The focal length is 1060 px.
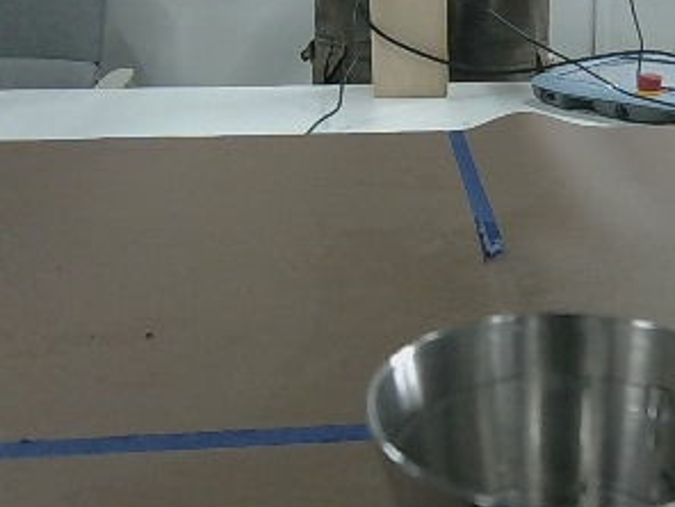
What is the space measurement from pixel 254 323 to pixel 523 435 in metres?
0.299

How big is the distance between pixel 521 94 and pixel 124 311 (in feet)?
3.134

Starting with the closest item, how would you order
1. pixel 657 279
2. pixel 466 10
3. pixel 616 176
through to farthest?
pixel 657 279 < pixel 616 176 < pixel 466 10

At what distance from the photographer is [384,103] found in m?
1.286

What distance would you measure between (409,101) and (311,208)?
74.6cm

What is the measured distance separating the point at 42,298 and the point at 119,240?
7.2cm

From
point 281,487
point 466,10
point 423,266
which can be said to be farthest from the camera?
point 466,10

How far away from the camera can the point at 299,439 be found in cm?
34.7

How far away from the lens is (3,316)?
17.97 inches

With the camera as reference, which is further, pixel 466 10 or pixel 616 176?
pixel 466 10

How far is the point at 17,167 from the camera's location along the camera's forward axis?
0.674 metres

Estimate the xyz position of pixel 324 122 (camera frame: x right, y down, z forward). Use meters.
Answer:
(-0.014, -0.149, 1.212)

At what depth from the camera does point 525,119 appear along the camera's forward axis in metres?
0.710

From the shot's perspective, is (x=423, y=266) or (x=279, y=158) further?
(x=279, y=158)

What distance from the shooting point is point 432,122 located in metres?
1.208

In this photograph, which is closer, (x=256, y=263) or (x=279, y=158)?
(x=256, y=263)

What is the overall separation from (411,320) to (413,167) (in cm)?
22.5

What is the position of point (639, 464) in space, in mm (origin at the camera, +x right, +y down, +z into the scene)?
(40, 28, 139)

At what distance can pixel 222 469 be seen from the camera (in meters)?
0.335

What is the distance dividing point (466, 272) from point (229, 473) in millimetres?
180

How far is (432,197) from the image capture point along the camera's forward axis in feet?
1.923

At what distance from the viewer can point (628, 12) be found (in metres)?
2.542

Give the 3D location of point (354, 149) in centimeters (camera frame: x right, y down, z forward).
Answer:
(1.1, -6.7, 68.7)
